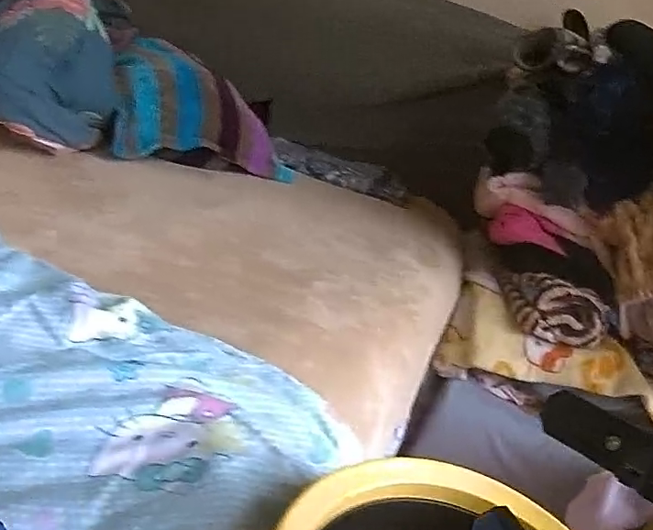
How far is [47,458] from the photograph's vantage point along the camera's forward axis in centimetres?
29.4

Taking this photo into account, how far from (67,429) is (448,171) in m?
1.39

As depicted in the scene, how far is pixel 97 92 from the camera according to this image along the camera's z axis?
41.90 inches

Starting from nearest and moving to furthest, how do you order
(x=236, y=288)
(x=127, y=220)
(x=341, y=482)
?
(x=341, y=482) → (x=236, y=288) → (x=127, y=220)

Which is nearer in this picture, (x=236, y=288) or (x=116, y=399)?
(x=116, y=399)

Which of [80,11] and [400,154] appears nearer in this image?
[80,11]

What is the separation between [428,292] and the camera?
35.88 inches

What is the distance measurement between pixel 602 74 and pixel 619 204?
0.889 feet

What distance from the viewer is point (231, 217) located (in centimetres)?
90.8

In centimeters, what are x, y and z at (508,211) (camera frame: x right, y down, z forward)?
(36.3, -11.5, 108.7)

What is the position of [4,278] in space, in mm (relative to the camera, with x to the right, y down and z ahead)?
(-277, 3, 435)

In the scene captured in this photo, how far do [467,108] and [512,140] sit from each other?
0.52 meters

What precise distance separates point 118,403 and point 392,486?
19.1 cm

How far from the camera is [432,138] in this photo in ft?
5.09

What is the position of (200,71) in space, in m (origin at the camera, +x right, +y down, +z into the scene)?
(-0.266, -0.445, 1.203)

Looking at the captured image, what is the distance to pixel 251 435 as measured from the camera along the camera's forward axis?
378mm

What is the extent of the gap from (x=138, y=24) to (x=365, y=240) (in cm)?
128.9

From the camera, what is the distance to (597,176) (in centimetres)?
94.9

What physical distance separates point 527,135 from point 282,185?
1.721 ft

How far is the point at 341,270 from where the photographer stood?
81.3cm

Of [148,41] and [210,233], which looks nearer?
[210,233]

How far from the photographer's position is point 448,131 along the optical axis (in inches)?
60.57

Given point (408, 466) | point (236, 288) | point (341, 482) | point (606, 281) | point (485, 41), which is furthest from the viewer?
point (485, 41)
